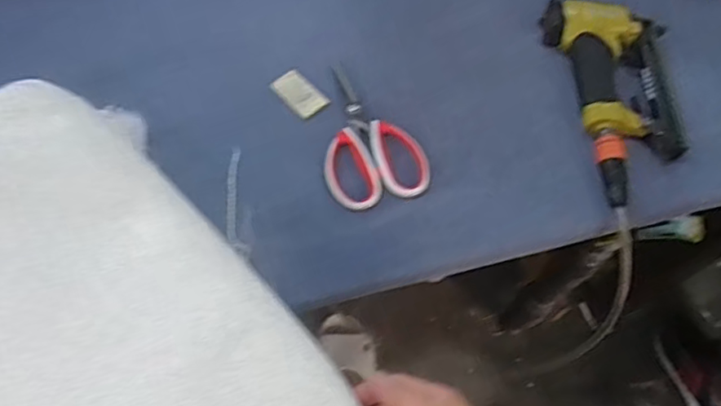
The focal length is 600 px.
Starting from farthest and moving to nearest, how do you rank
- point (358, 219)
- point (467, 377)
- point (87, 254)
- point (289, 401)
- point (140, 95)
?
point (467, 377), point (140, 95), point (358, 219), point (87, 254), point (289, 401)

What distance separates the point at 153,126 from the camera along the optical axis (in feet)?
2.082

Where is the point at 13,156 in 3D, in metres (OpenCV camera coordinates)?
(-0.285, -0.039, 0.490)

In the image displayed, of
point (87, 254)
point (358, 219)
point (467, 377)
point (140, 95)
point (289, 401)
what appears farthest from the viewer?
point (467, 377)

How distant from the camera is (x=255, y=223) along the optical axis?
586 millimetres

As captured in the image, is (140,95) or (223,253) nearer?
(223,253)

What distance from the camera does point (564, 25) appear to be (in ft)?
2.278

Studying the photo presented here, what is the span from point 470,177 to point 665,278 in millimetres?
1059

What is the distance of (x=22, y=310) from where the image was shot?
43.8 cm

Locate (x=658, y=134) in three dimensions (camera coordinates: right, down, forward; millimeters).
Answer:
(318, -73, 636)

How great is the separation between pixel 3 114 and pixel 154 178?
0.474 ft

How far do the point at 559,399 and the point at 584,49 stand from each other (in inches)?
34.91

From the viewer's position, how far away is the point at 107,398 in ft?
1.355

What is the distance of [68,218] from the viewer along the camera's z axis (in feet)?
1.547

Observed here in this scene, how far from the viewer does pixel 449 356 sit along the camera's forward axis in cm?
132.7

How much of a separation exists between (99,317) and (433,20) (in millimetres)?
514

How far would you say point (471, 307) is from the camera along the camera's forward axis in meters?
1.387

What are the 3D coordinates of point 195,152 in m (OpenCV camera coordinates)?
(-0.172, -0.052, 0.619)

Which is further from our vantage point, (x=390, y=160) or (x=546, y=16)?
(x=546, y=16)

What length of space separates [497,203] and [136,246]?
352mm

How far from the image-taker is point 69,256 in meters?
0.459

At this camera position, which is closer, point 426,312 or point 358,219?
point 358,219

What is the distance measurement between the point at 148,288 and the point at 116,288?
23 millimetres
